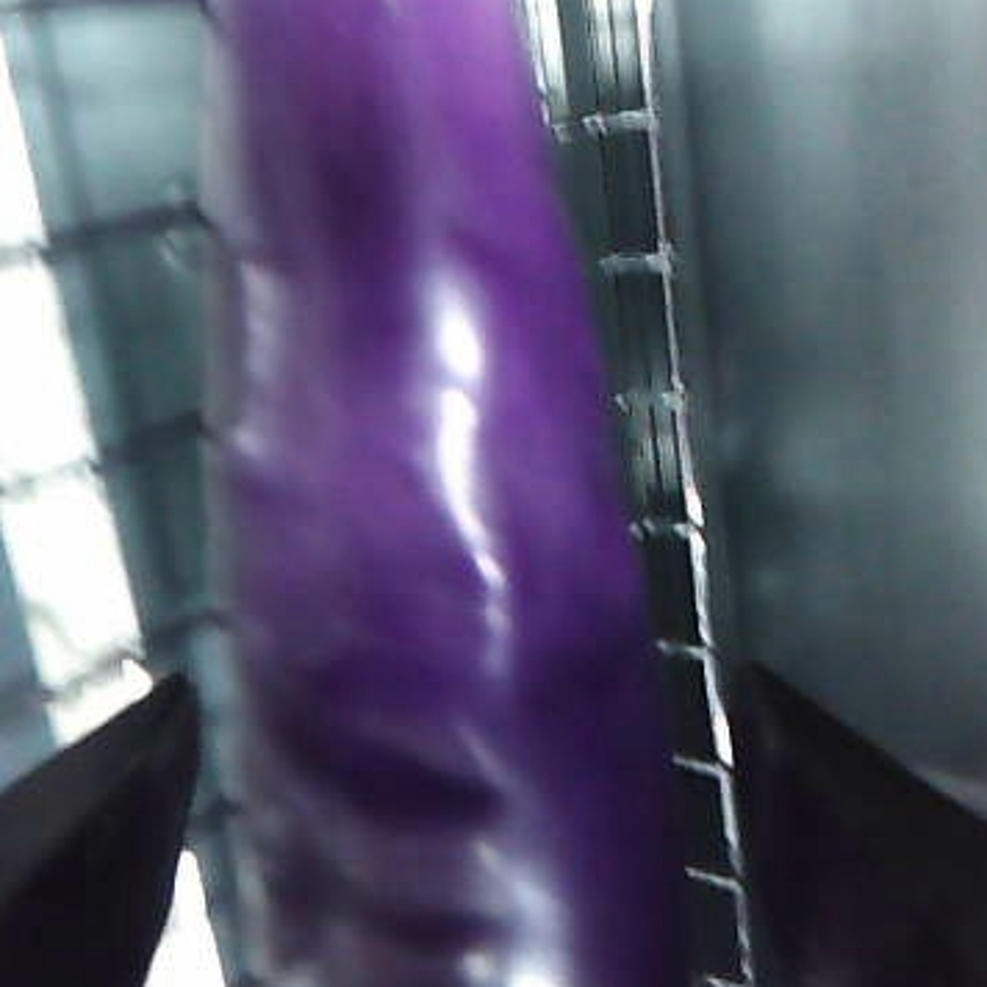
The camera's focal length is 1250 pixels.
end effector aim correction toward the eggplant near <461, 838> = Left 0.1 cm, down 0.6 cm.
